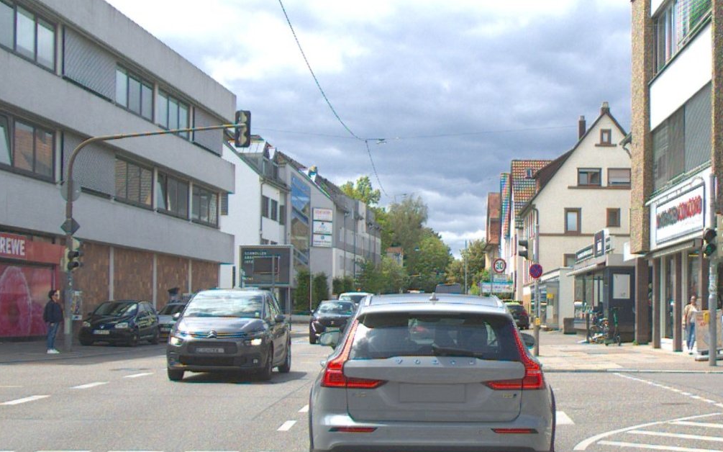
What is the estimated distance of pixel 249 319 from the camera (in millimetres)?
21260

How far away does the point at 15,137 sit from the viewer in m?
39.1

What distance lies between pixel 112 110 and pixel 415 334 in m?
38.8

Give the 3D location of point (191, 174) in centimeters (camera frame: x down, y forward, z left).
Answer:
(-229, 5573, 800)

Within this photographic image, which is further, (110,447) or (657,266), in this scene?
(657,266)

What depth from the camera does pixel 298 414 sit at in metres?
14.8

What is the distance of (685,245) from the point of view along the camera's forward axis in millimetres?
30918

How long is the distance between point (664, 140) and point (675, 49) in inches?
101

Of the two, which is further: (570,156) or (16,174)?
(570,156)

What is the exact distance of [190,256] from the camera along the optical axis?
55344mm

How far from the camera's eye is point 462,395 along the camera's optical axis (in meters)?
7.86

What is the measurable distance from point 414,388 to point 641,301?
108 ft

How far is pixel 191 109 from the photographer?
58126mm

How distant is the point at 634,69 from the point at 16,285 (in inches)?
835

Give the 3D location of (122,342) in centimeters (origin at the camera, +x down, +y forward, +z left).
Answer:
(358, 3804, 767)

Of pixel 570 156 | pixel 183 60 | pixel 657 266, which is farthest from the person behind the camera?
pixel 570 156

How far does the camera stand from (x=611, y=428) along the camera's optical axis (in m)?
12.9

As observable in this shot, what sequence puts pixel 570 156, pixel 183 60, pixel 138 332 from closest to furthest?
pixel 138 332 → pixel 183 60 → pixel 570 156

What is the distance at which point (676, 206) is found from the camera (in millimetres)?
31601

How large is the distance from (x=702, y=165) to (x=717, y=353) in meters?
6.36

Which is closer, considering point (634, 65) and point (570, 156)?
point (634, 65)

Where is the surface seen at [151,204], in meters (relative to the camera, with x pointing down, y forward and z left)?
(-0.90, 52.33, 9.24)

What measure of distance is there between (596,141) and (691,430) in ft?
211
